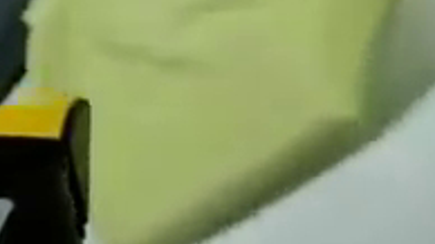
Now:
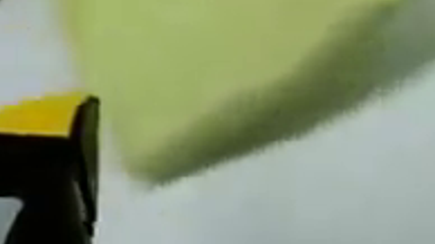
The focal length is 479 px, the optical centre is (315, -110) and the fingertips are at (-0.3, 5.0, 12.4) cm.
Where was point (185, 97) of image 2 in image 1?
[170, 189]
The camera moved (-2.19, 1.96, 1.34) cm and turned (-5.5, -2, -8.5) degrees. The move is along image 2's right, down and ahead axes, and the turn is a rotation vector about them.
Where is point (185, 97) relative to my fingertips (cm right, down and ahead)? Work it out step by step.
Same point in image 1: (170, 189)
Lens distortion: too large to triangulate
Depth by eye ≈ 17.0 cm
Right of the camera ≈ -5.1 cm
Down from the camera ≈ 8.1 cm
From the fingertips = (right, down, depth) - fingertips = (-5.1, 8.1, 17.0) - (-0.3, 5.0, 12.4) = (-4.8, 3.1, 4.6) cm
Between the fingers? no
